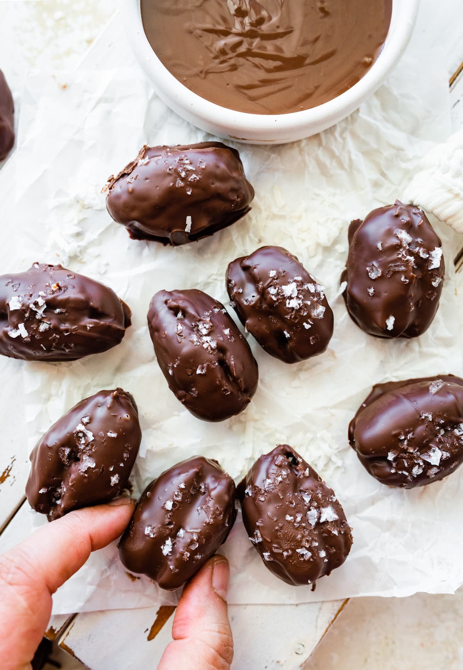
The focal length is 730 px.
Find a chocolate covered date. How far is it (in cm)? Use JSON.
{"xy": [180, 193], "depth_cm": 23.7}
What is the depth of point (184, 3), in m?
0.227
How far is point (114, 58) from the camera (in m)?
0.259
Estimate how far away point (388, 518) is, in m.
0.259
